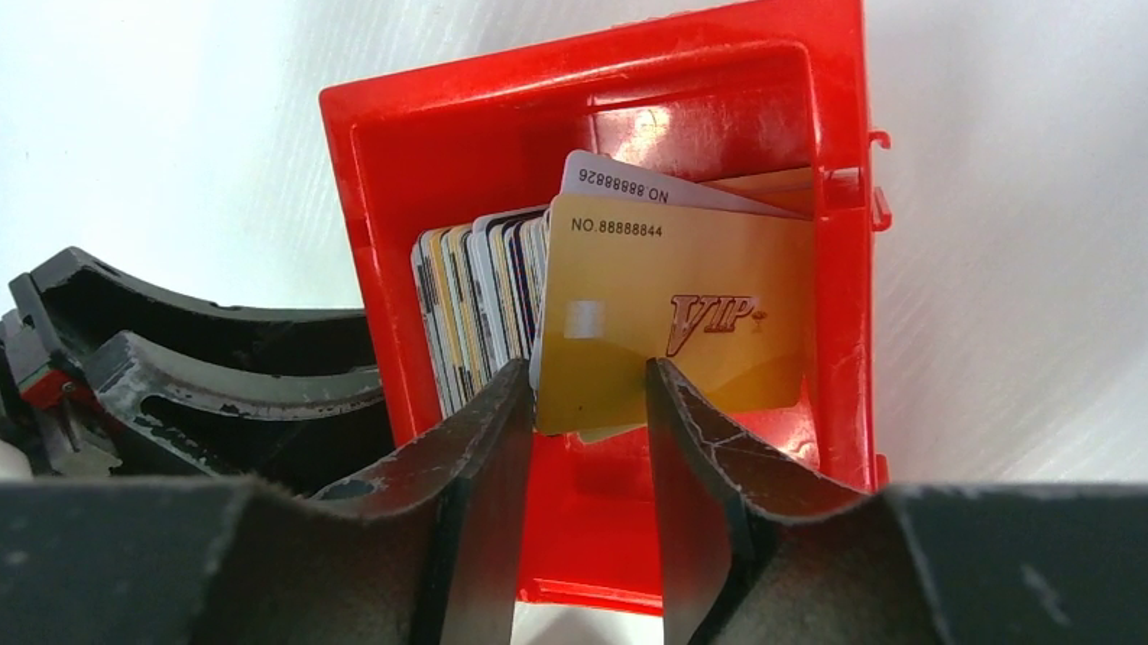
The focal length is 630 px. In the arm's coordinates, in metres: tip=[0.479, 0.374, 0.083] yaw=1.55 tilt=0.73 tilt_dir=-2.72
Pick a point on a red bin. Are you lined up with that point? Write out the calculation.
Red bin: pixel (710, 94)
Spot straight below the gripper: (587, 370)
Offset right in the image ≈ 0.016 m
Offset up in the image ≈ 0.067 m
Image right, in the arm's axes = (cos(yaw), sin(yaw)) = (cos(1.55), sin(1.55)) = (0.021, 1.000)
Image up, in the arm's axes = (-sin(yaw), cos(yaw)) = (-1.000, 0.021)
Move = offset right · image right + offset up · image up = 0.016 · (0.021, 1.000) + 0.067 · (-1.000, 0.021) = (-0.067, 0.017) m
Goal = tip + move = (0.479, 0.374) + (-0.067, 0.017) = (0.412, 0.391) m
Distance to move = √((-0.067)² + 0.017²) = 0.069 m
Lined up (within 0.02 m)? 0.069 ≥ 0.02, so no
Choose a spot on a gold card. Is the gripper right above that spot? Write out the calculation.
Gold card: pixel (680, 282)
Spot straight below the gripper: (587, 370)
Offset right in the image ≈ 0.021 m
Offset up in the image ≈ 0.021 m
Image right, in the arm's axes = (cos(yaw), sin(yaw)) = (cos(1.55), sin(1.55)) = (0.021, 1.000)
Image up, in the arm's axes = (-sin(yaw), cos(yaw)) = (-1.000, 0.021)
Move = offset right · image right + offset up · image up = 0.021 · (0.021, 1.000) + 0.021 · (-1.000, 0.021) = (-0.021, 0.021) m
Goal = tip + move = (0.479, 0.374) + (-0.021, 0.021) = (0.458, 0.395) m
Distance to move = √((-0.021)² + 0.021²) = 0.030 m
Lined up (within 0.02 m)? 0.030 ≥ 0.02, so no
